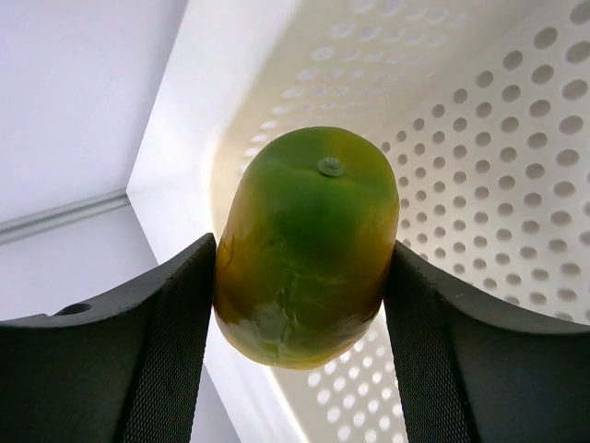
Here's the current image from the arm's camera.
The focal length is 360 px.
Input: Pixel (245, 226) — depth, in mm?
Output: 111
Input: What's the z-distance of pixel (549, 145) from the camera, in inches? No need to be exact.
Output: 5
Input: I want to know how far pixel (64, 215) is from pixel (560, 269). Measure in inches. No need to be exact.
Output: 31
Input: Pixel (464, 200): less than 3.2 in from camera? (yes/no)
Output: No.
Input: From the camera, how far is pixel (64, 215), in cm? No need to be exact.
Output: 70
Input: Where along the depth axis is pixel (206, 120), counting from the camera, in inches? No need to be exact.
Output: 13
